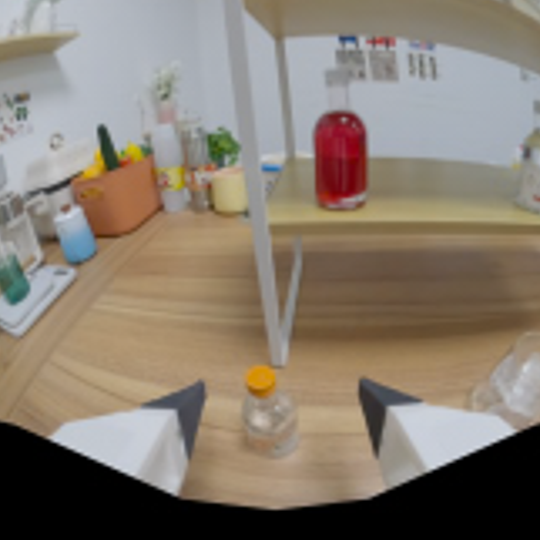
As far as I can tell, the red bottle at pixel <340, 159> is 18.0 centimeters from the camera.
The estimated depth of the surface at <51, 347> from the camera is 32.0 centimeters.
Looking at the wooden counter at pixel <404, 313> and the small orange-capped bottle at pixel <266, 410>, the camera sits closer to the small orange-capped bottle.
The shelf at pixel <454, 216> sits 17.7 centimeters from the camera.
